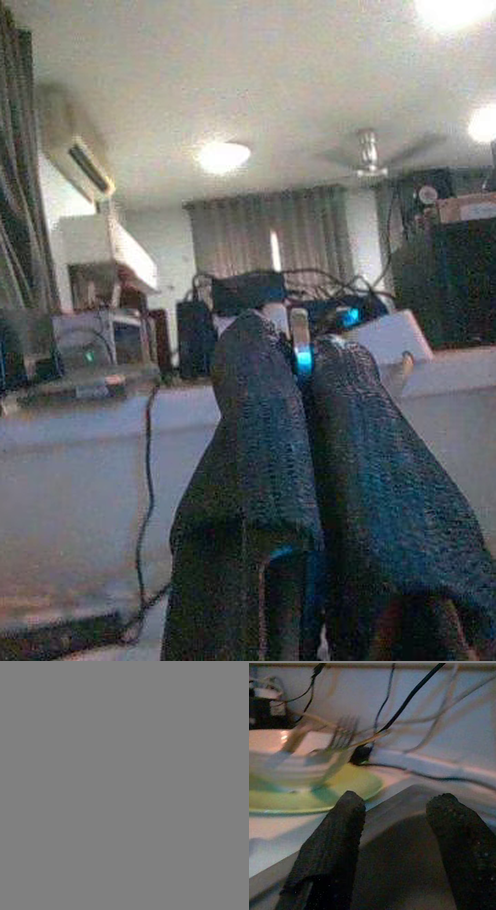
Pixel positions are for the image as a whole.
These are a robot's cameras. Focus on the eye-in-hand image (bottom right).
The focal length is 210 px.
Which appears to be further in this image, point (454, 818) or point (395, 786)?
point (395, 786)

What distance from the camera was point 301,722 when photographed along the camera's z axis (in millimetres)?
563

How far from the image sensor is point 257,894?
14.5 cm

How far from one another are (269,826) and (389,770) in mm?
251

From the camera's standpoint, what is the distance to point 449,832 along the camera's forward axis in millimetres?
78

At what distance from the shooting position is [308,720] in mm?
549

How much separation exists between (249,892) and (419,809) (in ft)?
0.67

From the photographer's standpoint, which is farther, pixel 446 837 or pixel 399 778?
pixel 399 778

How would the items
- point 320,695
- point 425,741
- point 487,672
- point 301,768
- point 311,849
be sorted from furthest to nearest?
point 320,695 → point 425,741 → point 487,672 → point 301,768 → point 311,849

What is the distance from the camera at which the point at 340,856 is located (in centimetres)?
6.5

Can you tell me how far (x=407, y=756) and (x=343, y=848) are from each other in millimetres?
361

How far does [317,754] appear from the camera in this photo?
226 millimetres

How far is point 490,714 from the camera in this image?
1.004ft

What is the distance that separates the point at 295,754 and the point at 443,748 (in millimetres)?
260

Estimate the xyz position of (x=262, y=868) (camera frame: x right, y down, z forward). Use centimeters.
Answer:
(-8.5, 6.4, 16.6)

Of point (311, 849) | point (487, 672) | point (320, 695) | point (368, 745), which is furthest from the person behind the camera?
point (320, 695)

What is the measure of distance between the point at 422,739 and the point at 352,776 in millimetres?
154

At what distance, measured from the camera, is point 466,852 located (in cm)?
6.6

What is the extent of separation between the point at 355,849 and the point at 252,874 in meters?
0.12

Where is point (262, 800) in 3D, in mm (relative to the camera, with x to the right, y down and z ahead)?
(-132, 17, 254)

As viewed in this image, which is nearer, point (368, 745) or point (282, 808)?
point (282, 808)

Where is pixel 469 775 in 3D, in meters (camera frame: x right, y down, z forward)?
(0.169, -0.019, 0.352)

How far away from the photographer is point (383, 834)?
231mm
